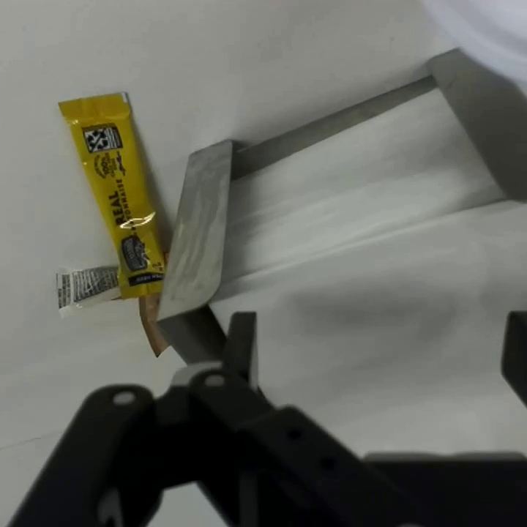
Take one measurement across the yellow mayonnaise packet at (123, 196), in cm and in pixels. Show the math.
Physical size ≈ 10.6 cm
Opposite edges: (91, 97), (155, 293)
Size in the image = √((155 − 91)² + (293 − 97)²) = 206 px
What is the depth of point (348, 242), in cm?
18.4
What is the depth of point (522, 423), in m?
0.223
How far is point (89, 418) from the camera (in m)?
0.104
